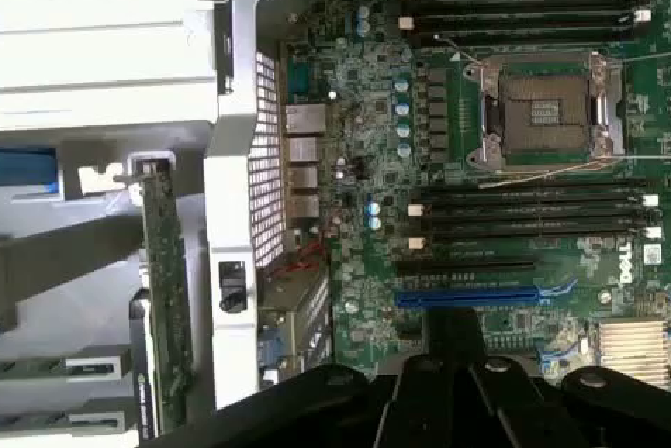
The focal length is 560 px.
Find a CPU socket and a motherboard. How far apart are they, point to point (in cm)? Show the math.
CPU socket: at (547, 104), depth ≈ 35.7 cm
Motherboard: at (529, 148), depth ≈ 35.7 cm
Difference in the image plane ≈ 3.0 cm
Depth difference = 35.7 - 35.7 = 0.0 cm
Distance = sqrt(difference in the image plane^2 + depth difference^2) = sqrt(3.0^2 + 0.0^2) = 3.0 cm
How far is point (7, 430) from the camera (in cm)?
37.0
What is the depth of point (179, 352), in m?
0.334
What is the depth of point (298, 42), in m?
0.349
